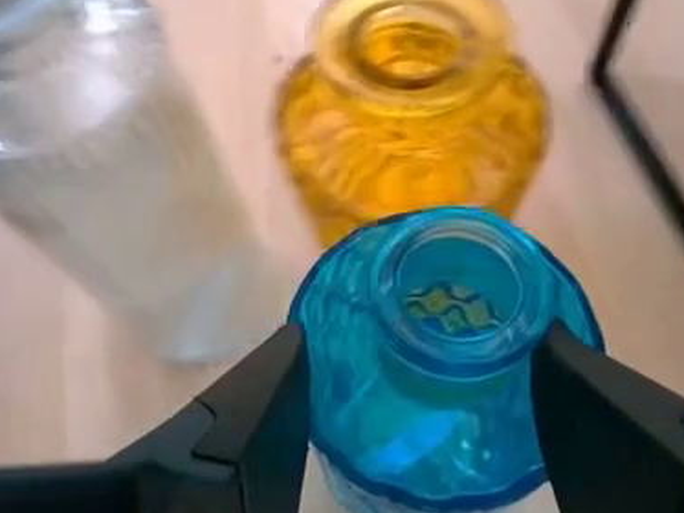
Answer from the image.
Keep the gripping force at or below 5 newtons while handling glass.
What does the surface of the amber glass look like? It is see-through with a wavy, rippled texture.
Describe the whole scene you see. A blue glass vessel sits between two dark gripper fingers, with an amber glass vessel just behind it. A clear glass object is on the left and a thin black bent piece is at the upper right. Everything is over a pale, light-coloured surface.
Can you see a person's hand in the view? No, there isn't one.
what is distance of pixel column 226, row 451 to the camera roughly 6.2 centimeters
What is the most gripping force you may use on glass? 5 newtons
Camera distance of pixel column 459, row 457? roughly 9.6 centimeters
